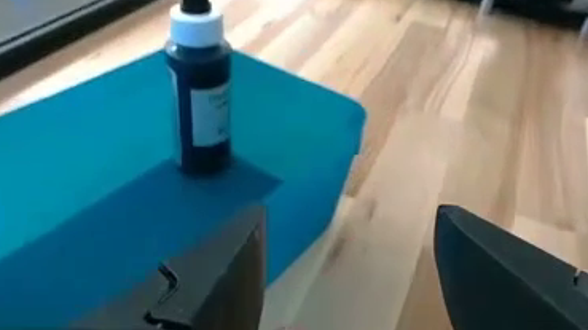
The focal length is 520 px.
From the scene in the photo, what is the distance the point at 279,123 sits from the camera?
0.922 feet

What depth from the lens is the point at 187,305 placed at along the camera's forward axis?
0.209 ft

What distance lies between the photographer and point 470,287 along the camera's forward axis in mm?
89

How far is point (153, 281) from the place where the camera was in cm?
7.1

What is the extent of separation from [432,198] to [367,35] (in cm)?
22.9

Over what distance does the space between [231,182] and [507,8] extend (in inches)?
16.88

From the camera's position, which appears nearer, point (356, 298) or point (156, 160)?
point (356, 298)

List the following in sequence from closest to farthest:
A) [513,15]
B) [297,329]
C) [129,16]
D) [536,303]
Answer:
[536,303]
[297,329]
[129,16]
[513,15]

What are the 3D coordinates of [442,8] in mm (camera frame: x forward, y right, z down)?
(554, 163, -172)

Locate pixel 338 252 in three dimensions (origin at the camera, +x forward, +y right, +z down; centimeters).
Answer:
(26.7, 2.3, 4.5)

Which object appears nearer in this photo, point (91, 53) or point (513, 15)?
point (91, 53)

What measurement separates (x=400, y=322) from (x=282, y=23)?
1.107 ft

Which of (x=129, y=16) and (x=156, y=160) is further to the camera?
(x=129, y=16)

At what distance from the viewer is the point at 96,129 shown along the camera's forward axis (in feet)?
0.867

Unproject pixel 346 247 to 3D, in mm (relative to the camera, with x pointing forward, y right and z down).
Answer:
(270, 28, 43)

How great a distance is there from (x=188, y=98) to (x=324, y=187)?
7.8 cm

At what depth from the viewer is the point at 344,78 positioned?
0.414 meters

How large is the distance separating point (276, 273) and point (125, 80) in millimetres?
127

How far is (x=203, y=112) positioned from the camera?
0.254m

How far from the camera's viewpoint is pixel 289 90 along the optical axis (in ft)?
0.929

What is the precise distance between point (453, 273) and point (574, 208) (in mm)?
251

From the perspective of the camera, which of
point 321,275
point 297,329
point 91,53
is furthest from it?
point 91,53

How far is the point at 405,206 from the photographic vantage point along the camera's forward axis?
29.7 cm
